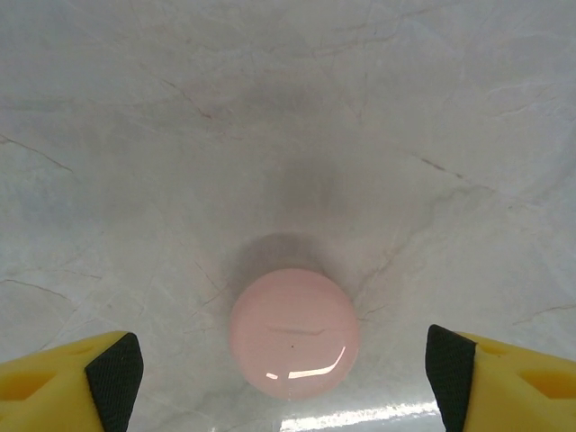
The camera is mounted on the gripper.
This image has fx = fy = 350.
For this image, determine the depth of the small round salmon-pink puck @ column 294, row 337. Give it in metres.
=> ~0.127 m
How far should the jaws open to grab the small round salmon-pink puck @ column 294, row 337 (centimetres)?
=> ~4.8 cm
